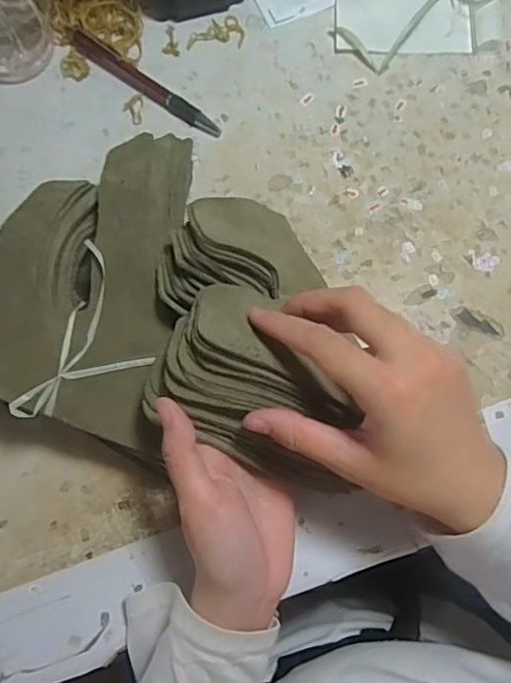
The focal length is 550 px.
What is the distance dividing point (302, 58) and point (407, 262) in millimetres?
182

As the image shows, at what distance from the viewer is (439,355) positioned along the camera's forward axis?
0.818ft

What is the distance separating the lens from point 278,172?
0.40 meters

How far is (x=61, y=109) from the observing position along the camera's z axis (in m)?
0.42

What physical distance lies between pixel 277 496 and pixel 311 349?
0.10 m

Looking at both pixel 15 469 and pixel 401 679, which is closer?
pixel 401 679

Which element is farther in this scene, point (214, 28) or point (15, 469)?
point (214, 28)

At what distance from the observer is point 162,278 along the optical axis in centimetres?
31.6

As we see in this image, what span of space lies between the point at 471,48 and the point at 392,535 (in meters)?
0.36

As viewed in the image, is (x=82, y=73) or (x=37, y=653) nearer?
(x=37, y=653)

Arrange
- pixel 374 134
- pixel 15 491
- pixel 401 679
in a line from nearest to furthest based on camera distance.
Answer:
1. pixel 401 679
2. pixel 15 491
3. pixel 374 134

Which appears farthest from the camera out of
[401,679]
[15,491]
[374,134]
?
[374,134]

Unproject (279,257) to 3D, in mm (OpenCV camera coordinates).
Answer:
(14, -49, 324)

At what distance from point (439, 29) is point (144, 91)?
227 millimetres

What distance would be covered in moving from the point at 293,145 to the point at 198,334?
0.20 m

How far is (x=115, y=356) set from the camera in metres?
0.31

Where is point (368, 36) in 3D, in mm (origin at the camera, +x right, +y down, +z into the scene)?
(85, -227, 422)

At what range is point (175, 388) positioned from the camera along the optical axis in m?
0.27

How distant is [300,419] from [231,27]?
329 millimetres

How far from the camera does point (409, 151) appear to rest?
400 mm

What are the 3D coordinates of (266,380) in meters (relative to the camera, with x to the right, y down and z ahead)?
(0.005, 0.020, 0.273)

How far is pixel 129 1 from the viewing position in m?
0.44

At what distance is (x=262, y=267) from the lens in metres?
0.31
